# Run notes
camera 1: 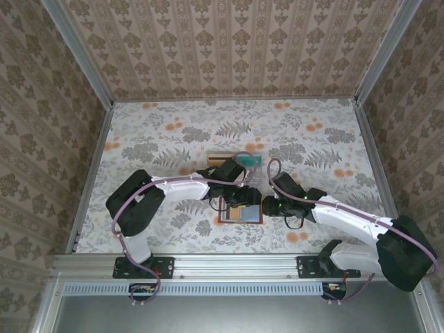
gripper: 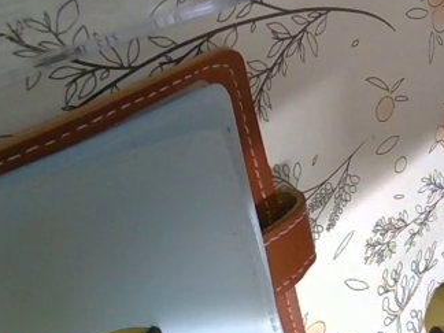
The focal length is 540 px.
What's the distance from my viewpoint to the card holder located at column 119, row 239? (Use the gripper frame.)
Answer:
about 0.105 metres
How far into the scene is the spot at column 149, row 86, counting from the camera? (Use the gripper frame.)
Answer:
about 0.107 metres
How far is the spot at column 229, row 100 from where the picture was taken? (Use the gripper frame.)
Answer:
about 0.114 metres
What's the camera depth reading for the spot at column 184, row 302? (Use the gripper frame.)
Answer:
about 0.115 metres
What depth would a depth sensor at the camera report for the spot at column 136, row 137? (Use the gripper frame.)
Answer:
about 0.103 metres
